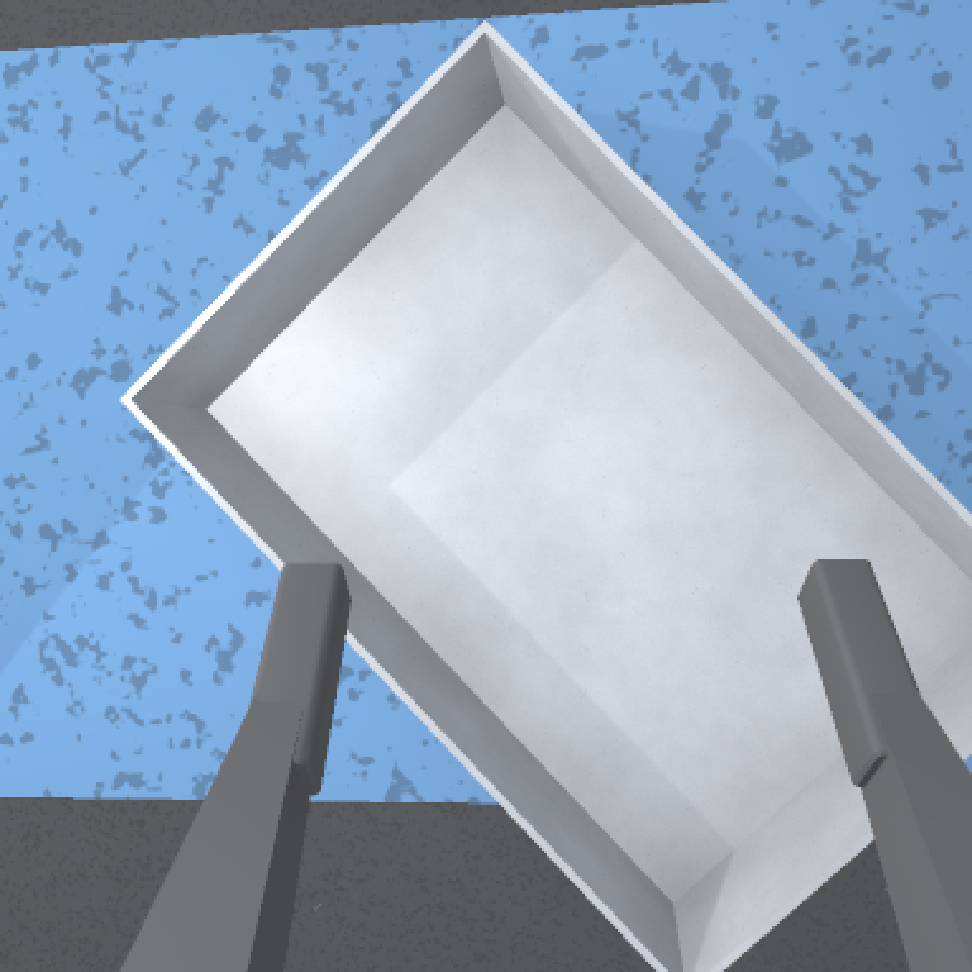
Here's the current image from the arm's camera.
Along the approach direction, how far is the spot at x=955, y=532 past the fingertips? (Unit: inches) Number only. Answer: 4.0
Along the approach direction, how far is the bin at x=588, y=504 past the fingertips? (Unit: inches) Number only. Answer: 5.6
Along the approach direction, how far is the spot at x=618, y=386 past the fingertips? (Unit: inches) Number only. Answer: 6.9
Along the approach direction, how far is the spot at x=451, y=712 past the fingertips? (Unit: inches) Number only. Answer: 2.7
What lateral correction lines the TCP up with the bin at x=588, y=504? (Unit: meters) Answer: 0.018 to the right
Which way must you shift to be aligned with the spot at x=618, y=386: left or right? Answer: right
